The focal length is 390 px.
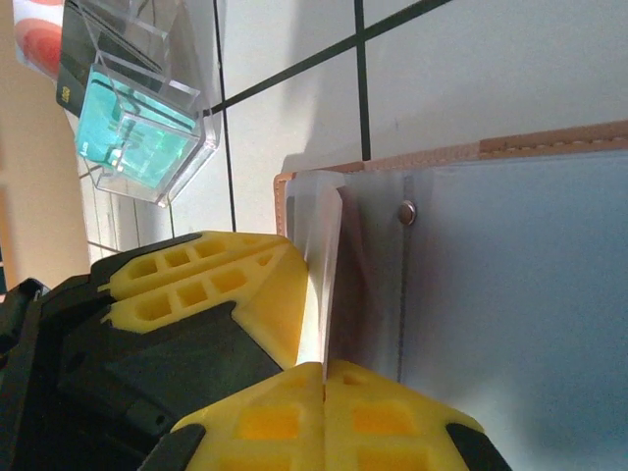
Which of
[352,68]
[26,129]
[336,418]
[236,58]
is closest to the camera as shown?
[336,418]

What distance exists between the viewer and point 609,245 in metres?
0.075

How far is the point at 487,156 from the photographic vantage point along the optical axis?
0.310ft

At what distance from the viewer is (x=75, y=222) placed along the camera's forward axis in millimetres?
650

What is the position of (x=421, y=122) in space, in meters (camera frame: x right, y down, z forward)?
(0.031, -0.034, 0.111)

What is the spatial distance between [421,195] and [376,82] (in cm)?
4.1

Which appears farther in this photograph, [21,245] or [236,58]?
[21,245]

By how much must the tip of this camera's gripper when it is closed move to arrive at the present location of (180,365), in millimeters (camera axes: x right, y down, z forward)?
(-38, -1, 10)

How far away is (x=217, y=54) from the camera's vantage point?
0.202 metres

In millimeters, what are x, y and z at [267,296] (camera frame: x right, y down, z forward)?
(-14, 17, 116)

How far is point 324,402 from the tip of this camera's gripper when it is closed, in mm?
24

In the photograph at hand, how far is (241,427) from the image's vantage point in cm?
6.8

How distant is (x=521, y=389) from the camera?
93 millimetres

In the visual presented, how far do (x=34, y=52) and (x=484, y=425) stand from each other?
306 mm

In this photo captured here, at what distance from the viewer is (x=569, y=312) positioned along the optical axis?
0.267ft

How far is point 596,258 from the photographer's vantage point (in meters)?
0.077

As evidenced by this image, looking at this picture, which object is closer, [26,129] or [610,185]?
[610,185]

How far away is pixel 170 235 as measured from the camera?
29.3 cm

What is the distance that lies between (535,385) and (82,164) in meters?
0.624

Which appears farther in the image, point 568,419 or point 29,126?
point 29,126

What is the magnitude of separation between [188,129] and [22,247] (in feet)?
1.885

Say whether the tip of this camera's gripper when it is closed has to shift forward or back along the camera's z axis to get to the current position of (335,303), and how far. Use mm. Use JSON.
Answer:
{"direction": "forward", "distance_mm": 38}

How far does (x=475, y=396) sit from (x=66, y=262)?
2.344 ft

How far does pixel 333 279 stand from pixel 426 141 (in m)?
0.051

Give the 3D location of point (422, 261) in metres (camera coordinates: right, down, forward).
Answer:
(0.031, 0.006, 0.109)

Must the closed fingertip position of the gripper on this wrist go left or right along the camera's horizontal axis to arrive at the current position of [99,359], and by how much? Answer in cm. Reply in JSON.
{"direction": "left", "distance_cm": 5.7}

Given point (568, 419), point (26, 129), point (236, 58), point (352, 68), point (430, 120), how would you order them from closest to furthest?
point (568, 419) → point (430, 120) → point (352, 68) → point (236, 58) → point (26, 129)
